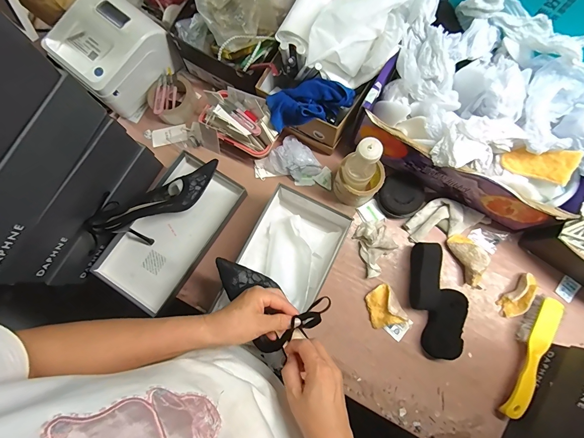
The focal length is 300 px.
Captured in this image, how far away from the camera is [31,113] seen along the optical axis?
0.38 metres

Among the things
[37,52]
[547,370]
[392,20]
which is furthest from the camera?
[547,370]

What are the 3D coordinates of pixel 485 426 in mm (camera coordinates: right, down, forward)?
(349, 374, 545)

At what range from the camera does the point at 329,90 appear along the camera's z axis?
1.836ft

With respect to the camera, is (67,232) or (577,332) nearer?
(67,232)

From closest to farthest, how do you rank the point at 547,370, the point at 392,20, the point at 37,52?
1. the point at 37,52
2. the point at 392,20
3. the point at 547,370

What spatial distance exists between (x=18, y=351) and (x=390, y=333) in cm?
55.1

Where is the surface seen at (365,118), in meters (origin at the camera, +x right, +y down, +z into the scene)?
(0.133, -0.181, 0.546)

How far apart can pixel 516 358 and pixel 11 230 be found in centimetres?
87.0

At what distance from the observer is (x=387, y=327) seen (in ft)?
1.94

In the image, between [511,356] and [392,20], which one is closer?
[392,20]

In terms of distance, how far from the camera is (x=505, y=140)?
0.51 metres

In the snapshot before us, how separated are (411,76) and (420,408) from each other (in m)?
0.59

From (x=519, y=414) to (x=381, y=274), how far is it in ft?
1.05

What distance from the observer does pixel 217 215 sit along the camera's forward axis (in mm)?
649

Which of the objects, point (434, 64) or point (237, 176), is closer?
point (434, 64)

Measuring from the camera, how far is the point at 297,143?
0.65 m

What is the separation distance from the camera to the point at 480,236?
620 millimetres

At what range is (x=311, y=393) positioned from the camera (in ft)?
1.16

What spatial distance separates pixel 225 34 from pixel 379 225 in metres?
0.49

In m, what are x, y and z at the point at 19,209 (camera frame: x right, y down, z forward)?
(-0.376, -0.013, 0.417)

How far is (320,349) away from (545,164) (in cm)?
48.7

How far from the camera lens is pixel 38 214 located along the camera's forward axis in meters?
0.45
